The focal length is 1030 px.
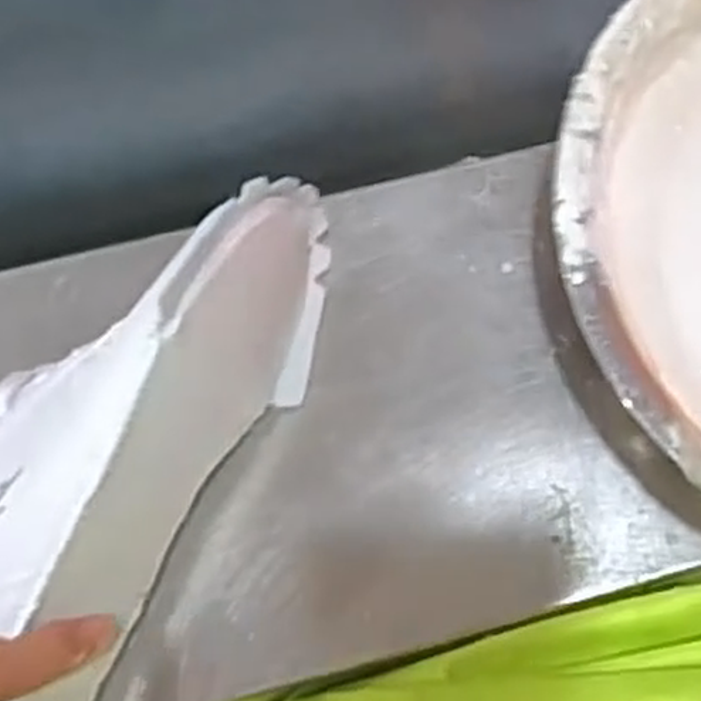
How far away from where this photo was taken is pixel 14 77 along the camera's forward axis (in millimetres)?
653

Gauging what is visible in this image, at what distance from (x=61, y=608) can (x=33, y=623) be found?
13 millimetres

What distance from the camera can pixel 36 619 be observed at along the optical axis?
1.444 ft

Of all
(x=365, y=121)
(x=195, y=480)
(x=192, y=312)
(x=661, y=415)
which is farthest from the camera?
(x=365, y=121)

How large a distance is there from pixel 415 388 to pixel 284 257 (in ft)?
0.304

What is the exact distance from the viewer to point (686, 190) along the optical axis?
0.486 metres

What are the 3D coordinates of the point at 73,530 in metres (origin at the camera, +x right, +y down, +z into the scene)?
(-0.107, 0.069, 0.441)

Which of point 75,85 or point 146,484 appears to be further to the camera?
point 75,85

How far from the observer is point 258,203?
485 mm

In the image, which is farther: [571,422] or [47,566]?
[571,422]

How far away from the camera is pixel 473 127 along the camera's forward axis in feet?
1.949

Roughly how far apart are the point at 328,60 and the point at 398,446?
0.853 ft

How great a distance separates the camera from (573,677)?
1.496ft

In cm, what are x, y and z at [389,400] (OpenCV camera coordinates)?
(2.1, 2.5, 52.9)

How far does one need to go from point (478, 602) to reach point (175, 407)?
165mm

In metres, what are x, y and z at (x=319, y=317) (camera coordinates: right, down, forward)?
(-0.014, -0.018, 0.542)

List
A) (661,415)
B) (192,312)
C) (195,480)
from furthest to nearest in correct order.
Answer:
(195,480) → (192,312) → (661,415)

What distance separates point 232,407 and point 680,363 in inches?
8.29

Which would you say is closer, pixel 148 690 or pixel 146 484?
pixel 146 484

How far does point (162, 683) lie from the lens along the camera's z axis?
1.779 feet

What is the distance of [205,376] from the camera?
47.5 centimetres

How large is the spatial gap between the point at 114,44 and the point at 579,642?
449mm

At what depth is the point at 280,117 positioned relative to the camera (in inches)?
24.76
